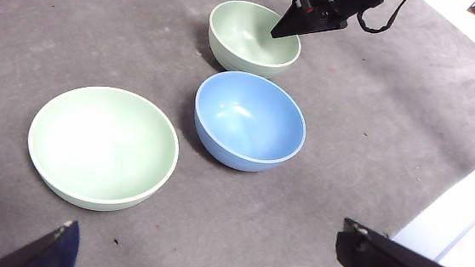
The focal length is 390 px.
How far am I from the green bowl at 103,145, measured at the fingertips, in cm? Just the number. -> 31
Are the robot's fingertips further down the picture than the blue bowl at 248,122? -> yes
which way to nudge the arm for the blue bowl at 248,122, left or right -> right
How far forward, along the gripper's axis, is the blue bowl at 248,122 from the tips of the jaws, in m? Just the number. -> 0.37
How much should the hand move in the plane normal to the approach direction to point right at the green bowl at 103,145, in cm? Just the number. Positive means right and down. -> -12, 7
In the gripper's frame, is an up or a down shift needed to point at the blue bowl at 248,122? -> down
